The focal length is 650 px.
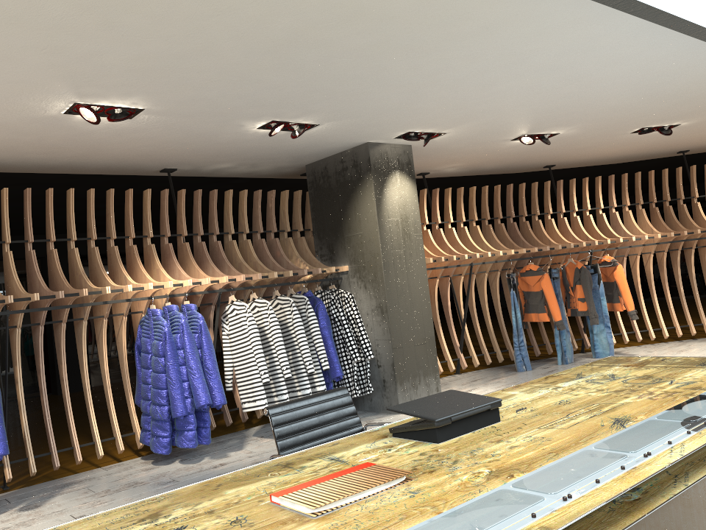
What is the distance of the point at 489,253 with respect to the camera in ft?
27.0

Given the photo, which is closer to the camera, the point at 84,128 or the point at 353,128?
the point at 84,128

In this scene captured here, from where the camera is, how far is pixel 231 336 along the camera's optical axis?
6.26 m

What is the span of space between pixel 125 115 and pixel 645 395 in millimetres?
3830

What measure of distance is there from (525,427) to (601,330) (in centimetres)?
691

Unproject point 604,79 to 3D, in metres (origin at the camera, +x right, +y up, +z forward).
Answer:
(2.08, 1.53, 5.35)

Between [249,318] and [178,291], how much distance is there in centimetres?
94

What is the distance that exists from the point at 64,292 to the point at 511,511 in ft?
16.5

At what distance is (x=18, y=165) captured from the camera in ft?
19.5

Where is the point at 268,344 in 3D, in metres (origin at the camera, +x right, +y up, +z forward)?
(-0.80, -0.75, 6.20)

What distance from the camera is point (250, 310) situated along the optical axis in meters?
6.01

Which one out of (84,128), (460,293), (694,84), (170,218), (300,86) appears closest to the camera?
(300,86)

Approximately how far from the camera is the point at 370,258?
22.2 ft

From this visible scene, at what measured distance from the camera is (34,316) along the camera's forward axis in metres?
5.75

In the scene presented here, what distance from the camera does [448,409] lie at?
7.83ft

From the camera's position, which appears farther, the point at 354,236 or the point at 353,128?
the point at 354,236

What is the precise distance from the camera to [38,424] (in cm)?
871

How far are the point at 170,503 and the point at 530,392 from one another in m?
1.72

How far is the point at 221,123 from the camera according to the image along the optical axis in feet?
17.5

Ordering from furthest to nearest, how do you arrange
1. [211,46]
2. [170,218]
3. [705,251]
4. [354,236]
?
[170,218] > [705,251] > [354,236] > [211,46]

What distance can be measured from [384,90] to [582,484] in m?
3.77

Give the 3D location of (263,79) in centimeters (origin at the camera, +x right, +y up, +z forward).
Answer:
(-60, 125, 438)

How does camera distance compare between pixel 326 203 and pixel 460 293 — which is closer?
pixel 326 203
